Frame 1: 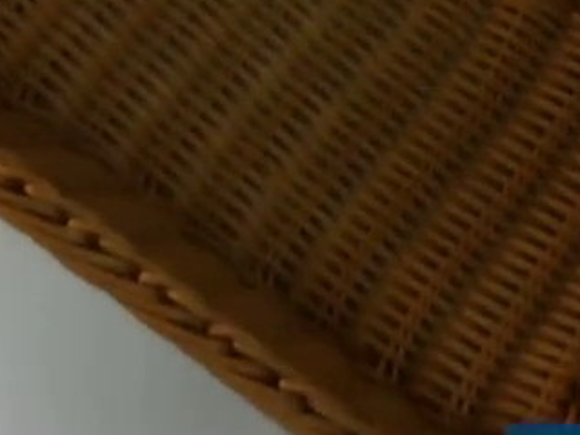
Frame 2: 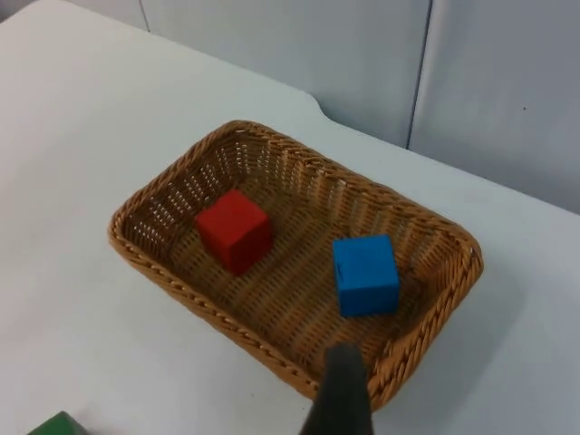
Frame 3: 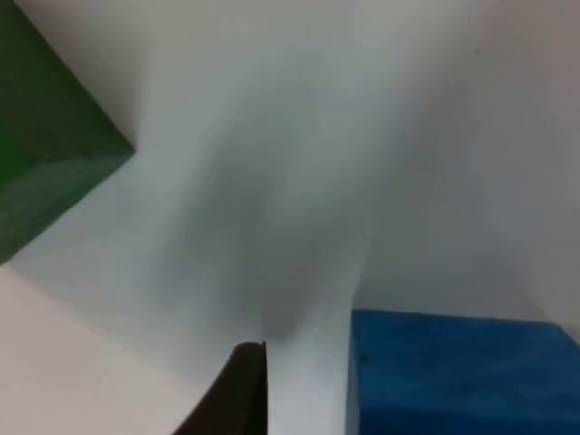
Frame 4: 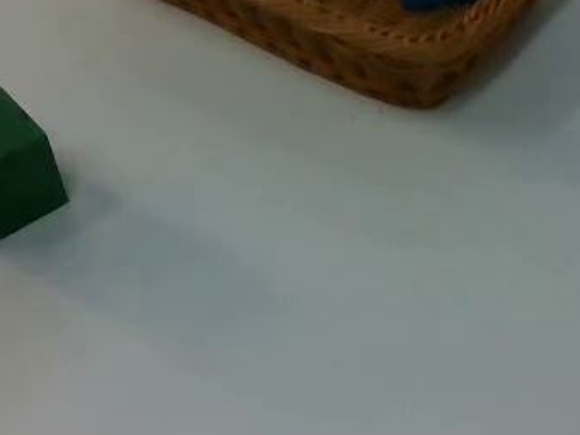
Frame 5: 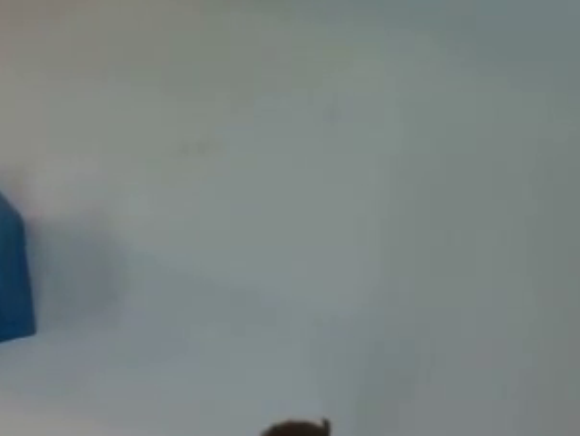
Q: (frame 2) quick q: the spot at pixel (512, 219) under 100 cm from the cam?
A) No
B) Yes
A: B)
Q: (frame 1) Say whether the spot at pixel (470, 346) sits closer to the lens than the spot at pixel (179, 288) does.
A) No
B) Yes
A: A)
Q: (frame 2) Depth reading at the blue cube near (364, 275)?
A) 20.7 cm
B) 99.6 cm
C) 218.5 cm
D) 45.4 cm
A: D)
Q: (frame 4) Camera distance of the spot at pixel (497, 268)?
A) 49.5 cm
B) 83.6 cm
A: A)
